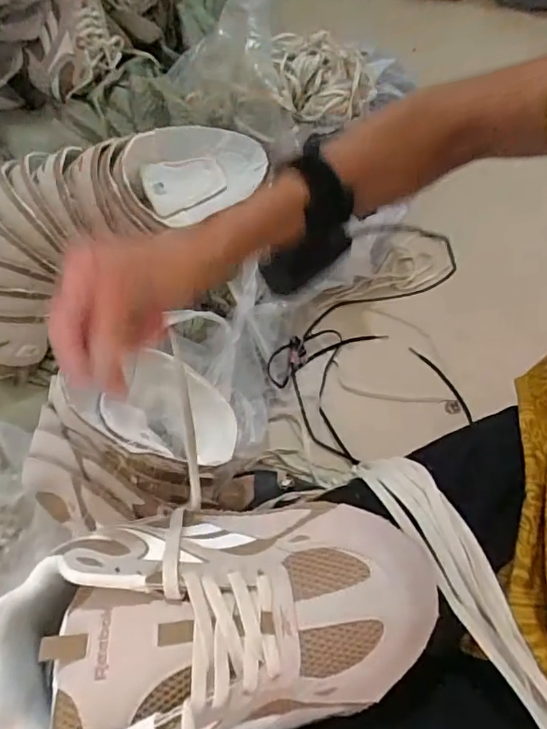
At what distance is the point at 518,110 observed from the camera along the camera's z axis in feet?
1.07

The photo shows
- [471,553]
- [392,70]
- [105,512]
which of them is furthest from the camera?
[392,70]

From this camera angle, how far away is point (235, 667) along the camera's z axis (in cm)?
28.8

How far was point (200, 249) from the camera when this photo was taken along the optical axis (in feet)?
1.00

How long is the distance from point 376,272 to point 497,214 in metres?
0.20

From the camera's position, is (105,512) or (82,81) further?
(82,81)

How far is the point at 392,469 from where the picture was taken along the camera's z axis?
38.9 centimetres

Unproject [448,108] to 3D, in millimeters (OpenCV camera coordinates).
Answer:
(113, -166, 327)

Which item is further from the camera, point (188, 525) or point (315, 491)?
point (315, 491)

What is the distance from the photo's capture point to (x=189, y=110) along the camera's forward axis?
83.7 centimetres

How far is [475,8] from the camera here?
3.804 feet

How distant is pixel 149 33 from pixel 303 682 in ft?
3.54

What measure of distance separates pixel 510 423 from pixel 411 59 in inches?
41.78

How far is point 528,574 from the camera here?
13.02 inches

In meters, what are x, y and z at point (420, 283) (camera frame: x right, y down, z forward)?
(0.247, -0.137, 0.873)

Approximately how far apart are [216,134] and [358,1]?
75.4 cm

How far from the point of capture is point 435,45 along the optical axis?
3.890 feet

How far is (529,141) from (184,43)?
3.008 feet

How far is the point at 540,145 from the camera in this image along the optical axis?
0.33 meters

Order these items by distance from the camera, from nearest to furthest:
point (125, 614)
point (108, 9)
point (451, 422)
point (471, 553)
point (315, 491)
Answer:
point (125, 614)
point (471, 553)
point (315, 491)
point (451, 422)
point (108, 9)

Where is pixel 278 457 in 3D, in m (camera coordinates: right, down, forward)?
(0.007, 0.128, 0.744)

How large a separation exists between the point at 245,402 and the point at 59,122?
55.8 centimetres

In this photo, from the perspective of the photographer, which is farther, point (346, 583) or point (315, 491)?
point (315, 491)
